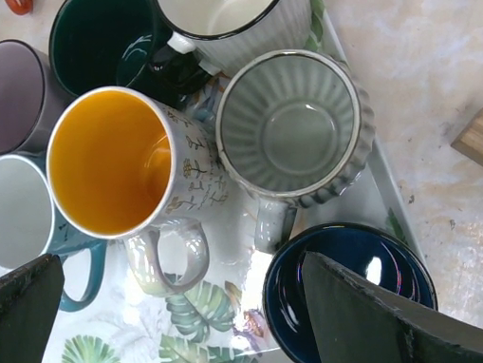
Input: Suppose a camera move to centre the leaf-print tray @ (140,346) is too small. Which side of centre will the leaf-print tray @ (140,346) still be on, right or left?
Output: left
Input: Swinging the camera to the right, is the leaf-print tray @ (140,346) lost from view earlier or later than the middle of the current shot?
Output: earlier
